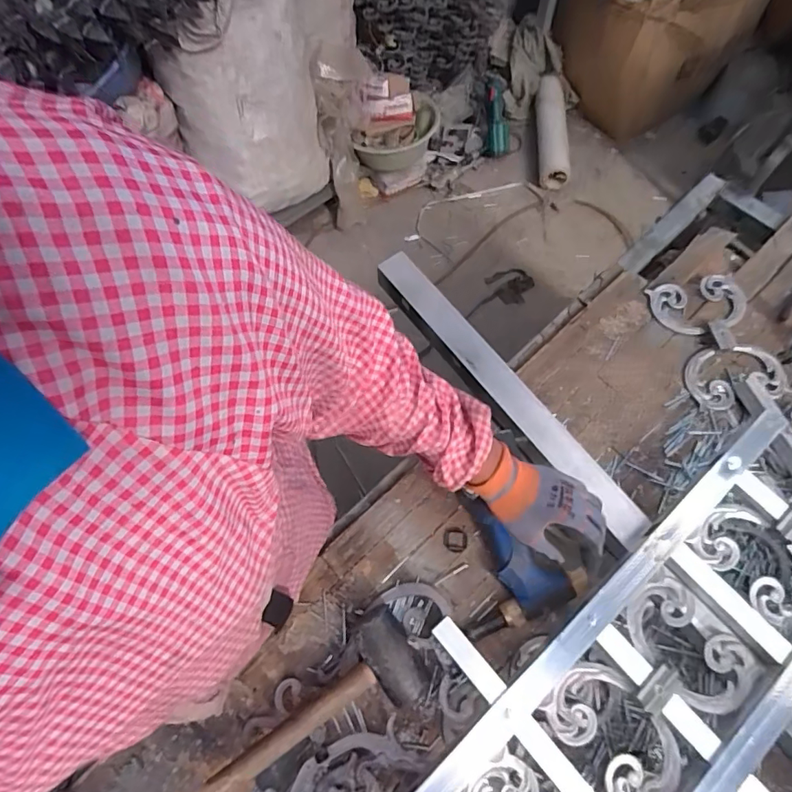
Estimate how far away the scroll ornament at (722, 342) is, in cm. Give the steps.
Endpoints: (669, 283), (727, 411)
Real size ≈ 22.5 cm
Size in the image = √((727 - 669)² + (411 - 283)²) = 141 px
Focal length ≈ 500 px
Depth = focal length · real size / size in the image = 500 · 22.5 / 141 = 79.8 cm
